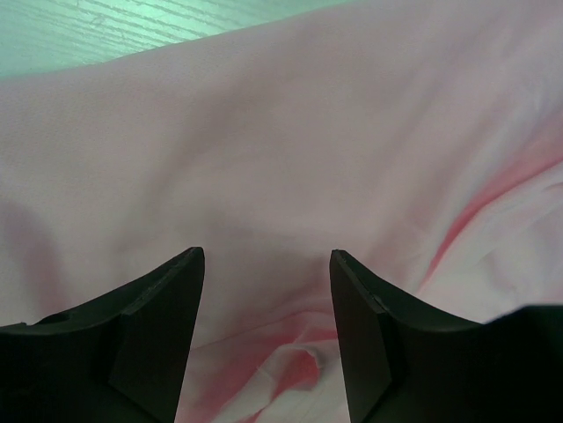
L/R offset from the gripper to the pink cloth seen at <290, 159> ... right by 1.1 cm
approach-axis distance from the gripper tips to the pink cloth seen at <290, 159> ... 4.1 cm
